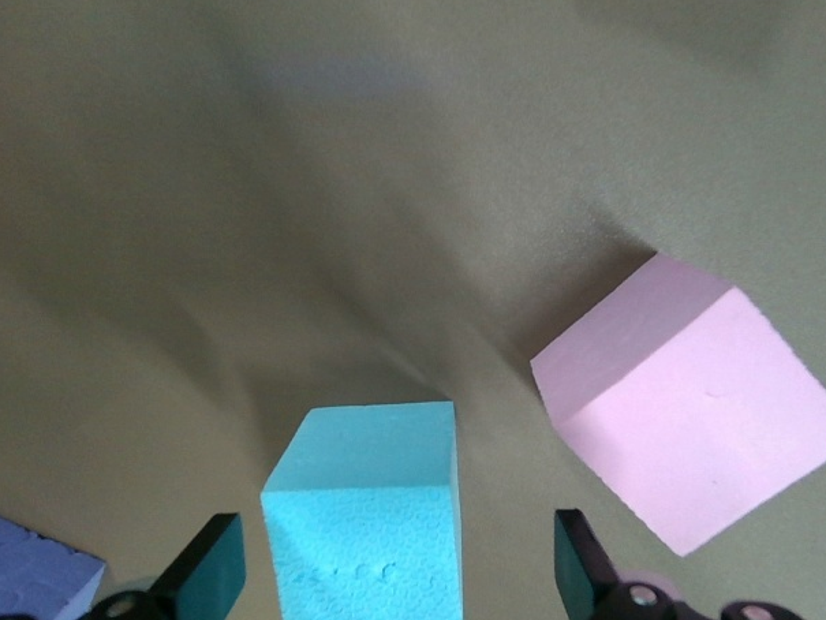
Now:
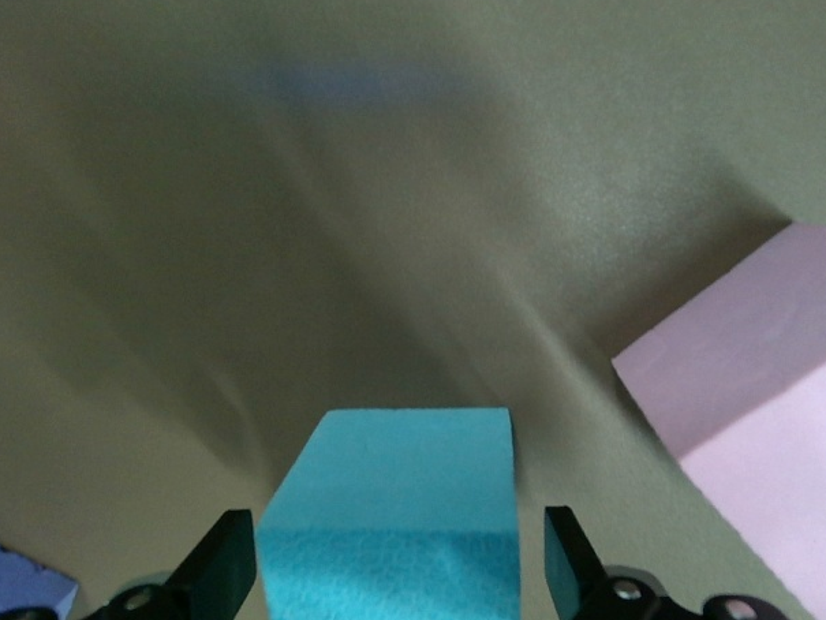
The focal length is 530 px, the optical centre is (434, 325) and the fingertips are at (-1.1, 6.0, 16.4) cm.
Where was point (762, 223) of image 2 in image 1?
[635, 254]
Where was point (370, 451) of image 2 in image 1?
[345, 437]
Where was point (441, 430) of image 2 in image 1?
[400, 420]
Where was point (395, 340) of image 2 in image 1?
[362, 348]
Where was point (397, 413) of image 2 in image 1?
[366, 408]
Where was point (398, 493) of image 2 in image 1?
[366, 465]
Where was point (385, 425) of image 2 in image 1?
[357, 418]
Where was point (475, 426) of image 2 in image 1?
[426, 415]
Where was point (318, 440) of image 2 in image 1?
[305, 431]
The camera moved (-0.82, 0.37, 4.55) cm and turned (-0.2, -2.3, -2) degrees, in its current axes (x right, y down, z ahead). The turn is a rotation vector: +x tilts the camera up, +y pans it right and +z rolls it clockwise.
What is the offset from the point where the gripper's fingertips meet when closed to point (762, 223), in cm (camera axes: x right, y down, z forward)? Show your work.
In image 1: (635, 254)
Lens distortion: small
Without the rotation = (635, 254) rotated by (0.2, 2.3, 2) degrees = (662, 258)
Parallax in x = 662 - 762 = -100 px
Pixels from centre = 662 - 434 = 228 px
Depth = (focal length · move right - pixels from centre · move ahead) / parallax = (530 · (-0.82) - 228 · 4.55) / (-100) = (-434.6 - 1037.4) / (-100) = -1472 / (-100) = 14.7 cm
Right of the camera = (x - centre x) · depth / focal length = (762 - 434) · 14.7 / 530 = 9.1 cm
Down from the camera = (y - centre y) · depth / focal length = (223 - 325) · 14.7 / 530 = -2.8 cm
Offset = (right, down, depth) - fingertips = (9.1, -2.8, 14.7) - (-1.1, 6.0, 16.4) = (10.2, -8.8, -1.7) cm
Would closing now pinch that exact spot? no
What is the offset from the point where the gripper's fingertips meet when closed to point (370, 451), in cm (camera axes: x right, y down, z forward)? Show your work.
In image 1: (345, 437)
Lens distortion: small
Without the rotation = (345, 437) rotated by (0.2, 2.3, 2) degrees = (363, 432)
Parallax in y = 432 - 451 = -19 px
Pixels from centre = 432 - 325 = 107 px
Depth = (focal length · move down - pixels from centre · move ahead) / parallax = (530 · 0.37 - 107 · 4.55) / (-19) = (196.1 - 486.85) / (-19) = -290.75 / (-19) = 15.3 cm
Right of the camera = (x - centre x) · depth / focal length = (370 - 434) · 15.3 / 530 = -1.8 cm
Down from the camera = (y - centre y) · depth / focal length = (451 - 325) · 15.3 / 530 = 3.6 cm
Offset = (right, down, depth) - fingertips = (-1.8, 3.6, 15.3) - (-1.1, 6.0, 16.4) = (-0.7, -2.4, -1.1) cm
Would closing now pinch that exact spot? no
